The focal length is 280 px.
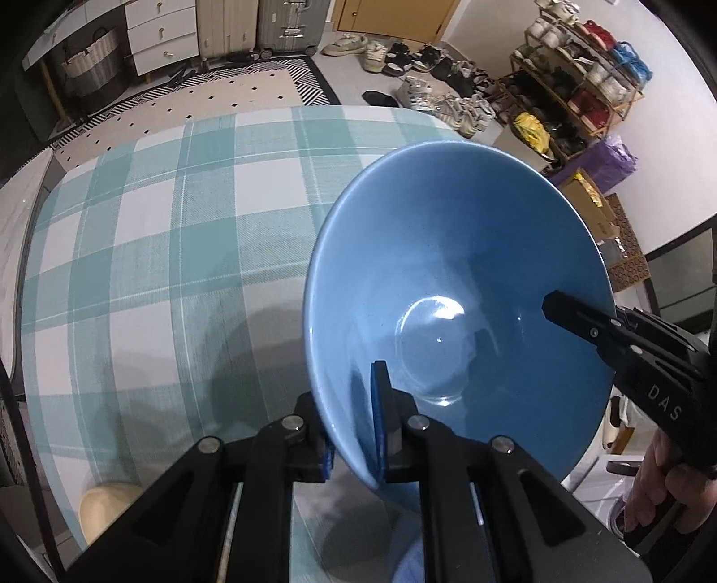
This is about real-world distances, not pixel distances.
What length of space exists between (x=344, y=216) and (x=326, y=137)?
0.278 m

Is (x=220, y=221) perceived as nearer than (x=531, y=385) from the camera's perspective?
No

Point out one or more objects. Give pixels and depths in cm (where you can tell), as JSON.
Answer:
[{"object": "teal checked table", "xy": [148, 233], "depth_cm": 22.4}, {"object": "tan plate", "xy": [103, 507]}, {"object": "shoe rack", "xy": [583, 76]}]

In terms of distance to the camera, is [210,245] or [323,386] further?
[210,245]

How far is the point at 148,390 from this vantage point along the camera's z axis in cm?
18.6

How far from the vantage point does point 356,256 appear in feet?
0.390

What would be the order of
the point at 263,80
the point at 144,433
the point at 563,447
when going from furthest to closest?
the point at 263,80, the point at 144,433, the point at 563,447

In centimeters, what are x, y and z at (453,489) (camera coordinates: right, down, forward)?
(2.3, 4.4, 4.9)

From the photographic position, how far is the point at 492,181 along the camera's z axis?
0.427 feet

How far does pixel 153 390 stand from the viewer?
0.616ft

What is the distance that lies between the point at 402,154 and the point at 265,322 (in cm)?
18.1

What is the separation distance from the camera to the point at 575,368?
0.422 feet

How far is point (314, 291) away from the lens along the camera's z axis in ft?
0.278

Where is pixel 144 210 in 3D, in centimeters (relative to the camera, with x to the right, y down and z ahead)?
(-23.5, -9.8, 22.8)

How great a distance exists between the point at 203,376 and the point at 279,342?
0.076 m

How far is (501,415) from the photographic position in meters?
0.149

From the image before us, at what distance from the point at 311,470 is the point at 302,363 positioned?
0.168 meters

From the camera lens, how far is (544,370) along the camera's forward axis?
0.148m
